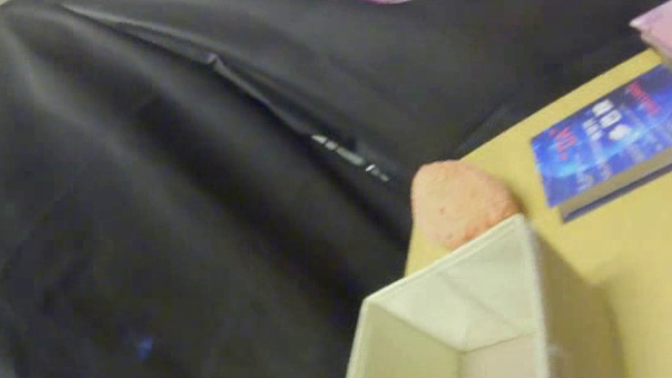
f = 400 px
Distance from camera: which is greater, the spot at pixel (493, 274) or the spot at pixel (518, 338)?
spot at pixel (518, 338)
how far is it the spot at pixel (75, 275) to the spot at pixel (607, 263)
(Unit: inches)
27.9
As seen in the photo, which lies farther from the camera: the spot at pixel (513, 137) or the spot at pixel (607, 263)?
spot at pixel (513, 137)
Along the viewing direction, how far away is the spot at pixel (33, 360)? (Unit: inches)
16.0
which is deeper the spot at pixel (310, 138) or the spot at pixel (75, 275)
spot at pixel (310, 138)
